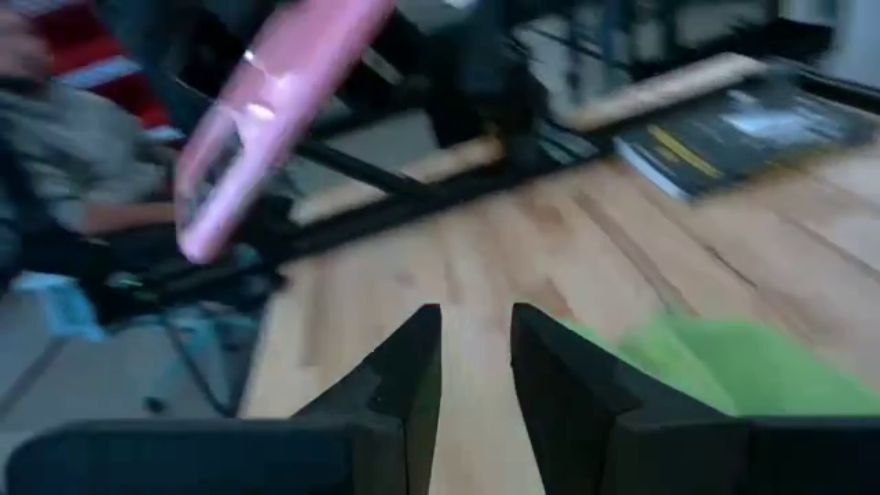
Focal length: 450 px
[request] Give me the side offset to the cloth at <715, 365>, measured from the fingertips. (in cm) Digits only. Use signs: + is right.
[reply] 17.7
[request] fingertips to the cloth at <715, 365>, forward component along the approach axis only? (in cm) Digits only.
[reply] 15.9
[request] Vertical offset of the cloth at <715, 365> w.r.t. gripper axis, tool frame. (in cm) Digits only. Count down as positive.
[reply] 12.3
